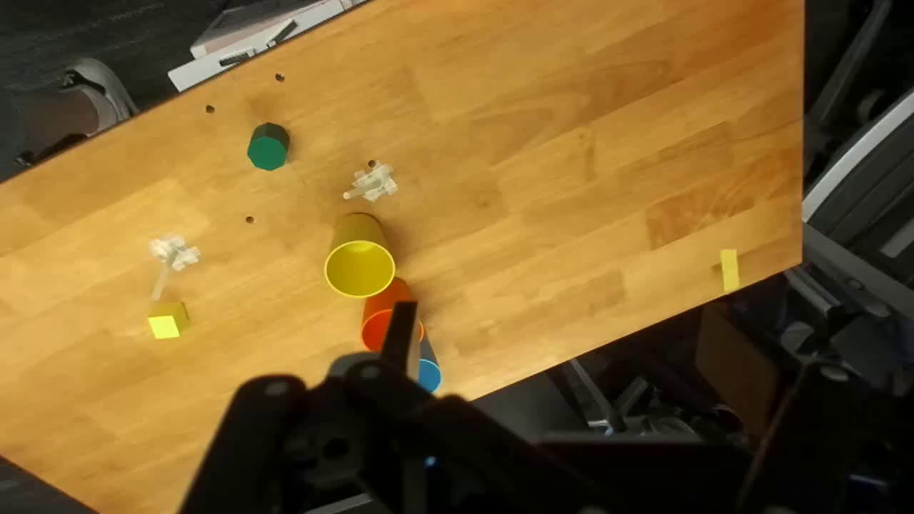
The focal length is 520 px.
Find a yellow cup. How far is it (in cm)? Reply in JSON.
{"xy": [360, 266], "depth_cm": 63.2}
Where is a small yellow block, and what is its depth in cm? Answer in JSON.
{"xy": [169, 320], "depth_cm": 64.1}
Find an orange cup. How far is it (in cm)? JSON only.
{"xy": [379, 304], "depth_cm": 63.3}
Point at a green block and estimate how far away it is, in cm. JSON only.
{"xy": [268, 148], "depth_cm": 53.6}
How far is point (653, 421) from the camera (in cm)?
166.9
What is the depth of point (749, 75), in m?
0.622
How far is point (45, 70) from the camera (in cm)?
114.4
